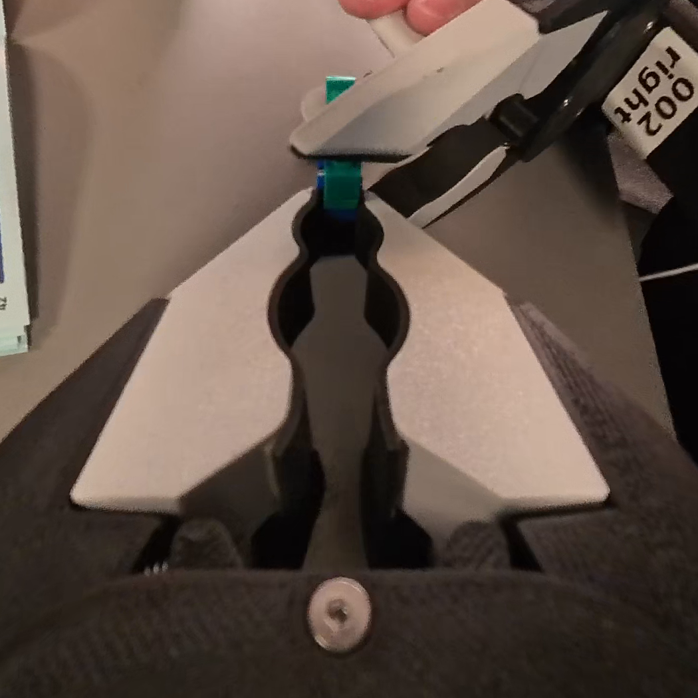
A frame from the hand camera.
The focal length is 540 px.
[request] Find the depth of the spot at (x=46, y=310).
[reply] Close to 154 mm.
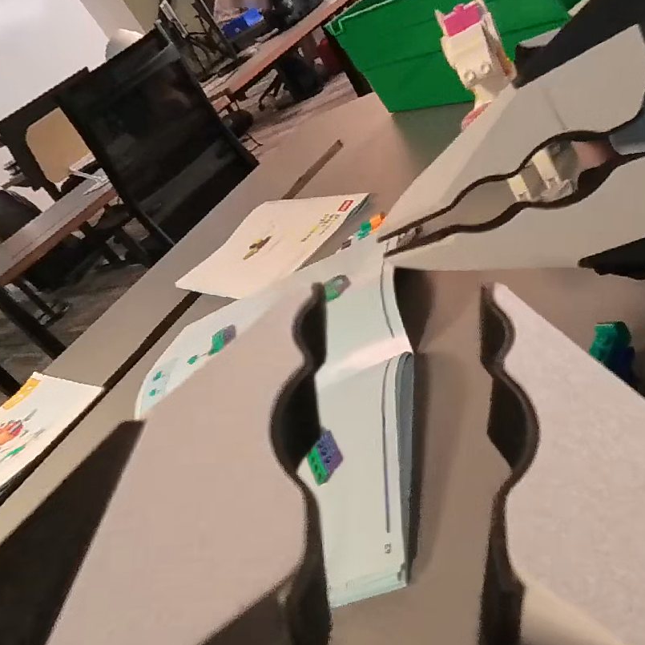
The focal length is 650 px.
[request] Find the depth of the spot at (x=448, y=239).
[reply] Close to 209 mm.
